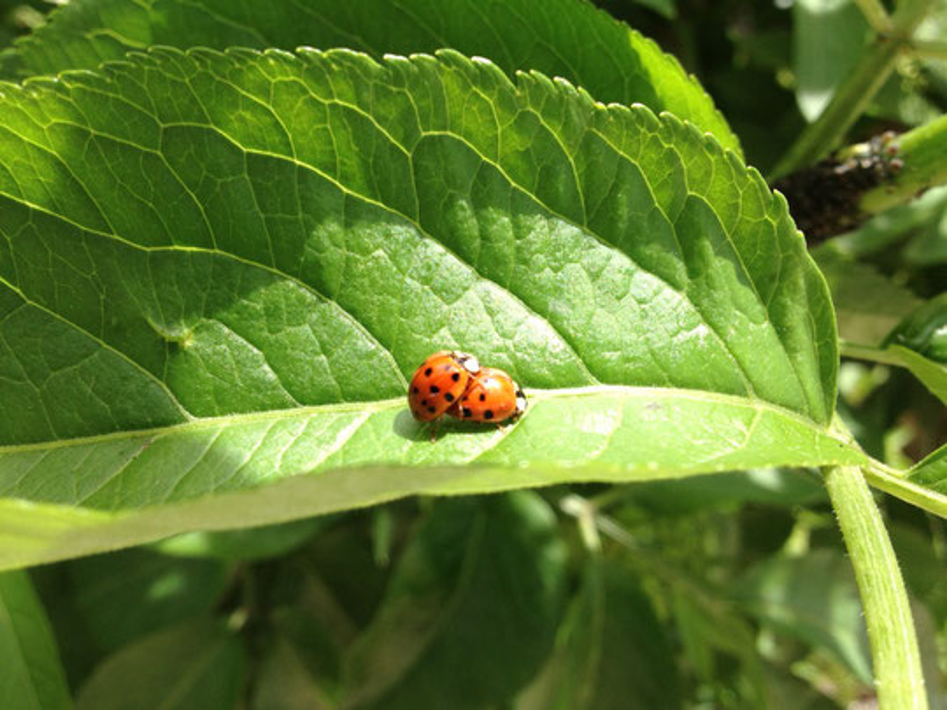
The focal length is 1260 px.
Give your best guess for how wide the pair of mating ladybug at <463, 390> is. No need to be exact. 1 cm
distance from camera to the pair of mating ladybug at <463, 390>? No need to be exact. 11 cm
